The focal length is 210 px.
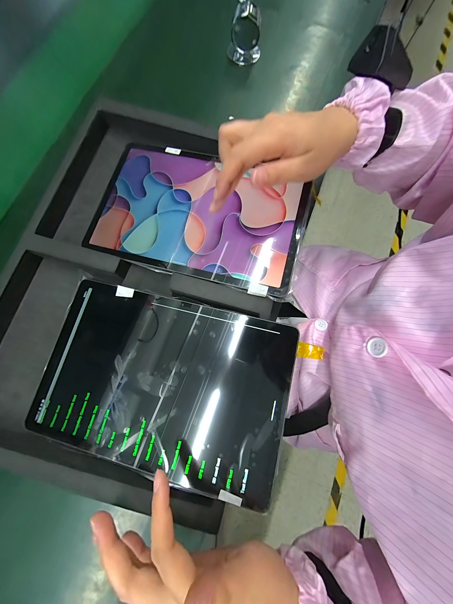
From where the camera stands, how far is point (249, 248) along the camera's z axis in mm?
242

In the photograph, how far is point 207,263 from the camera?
0.791 ft

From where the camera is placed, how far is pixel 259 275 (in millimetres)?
233

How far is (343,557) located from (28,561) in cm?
31.2

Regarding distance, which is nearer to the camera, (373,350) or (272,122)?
(272,122)

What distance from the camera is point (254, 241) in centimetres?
24.3

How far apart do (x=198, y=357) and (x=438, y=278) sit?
0.786 ft

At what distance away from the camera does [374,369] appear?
0.200 metres

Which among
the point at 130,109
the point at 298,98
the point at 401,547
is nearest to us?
the point at 401,547

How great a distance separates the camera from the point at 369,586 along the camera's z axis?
18.9 cm

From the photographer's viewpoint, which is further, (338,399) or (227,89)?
(227,89)

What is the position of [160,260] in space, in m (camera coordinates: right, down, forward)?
(-0.077, -0.048, 0.245)

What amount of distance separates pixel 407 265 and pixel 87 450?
1.217 ft

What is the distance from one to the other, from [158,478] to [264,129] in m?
0.304

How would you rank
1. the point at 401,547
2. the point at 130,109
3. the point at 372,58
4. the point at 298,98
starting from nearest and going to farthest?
the point at 401,547 < the point at 372,58 < the point at 130,109 < the point at 298,98

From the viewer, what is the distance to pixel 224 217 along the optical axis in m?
0.253

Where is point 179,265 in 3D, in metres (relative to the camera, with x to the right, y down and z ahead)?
(-0.054, -0.042, 0.242)

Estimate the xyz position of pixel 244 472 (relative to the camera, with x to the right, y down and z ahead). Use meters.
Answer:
(0.016, 0.155, 0.190)

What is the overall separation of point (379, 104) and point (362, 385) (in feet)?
0.876

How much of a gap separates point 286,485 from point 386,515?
0.921 m

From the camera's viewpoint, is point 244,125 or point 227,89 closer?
point 244,125

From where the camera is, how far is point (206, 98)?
1.343 feet

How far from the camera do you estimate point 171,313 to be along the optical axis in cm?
23.0
